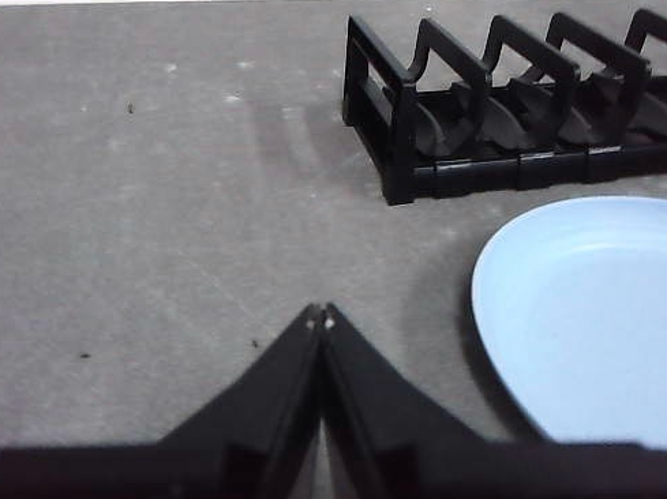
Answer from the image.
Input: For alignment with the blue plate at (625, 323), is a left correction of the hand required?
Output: no
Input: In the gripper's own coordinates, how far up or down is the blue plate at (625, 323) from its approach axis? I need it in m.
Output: 0.083 down
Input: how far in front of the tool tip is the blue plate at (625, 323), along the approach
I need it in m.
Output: 0.134
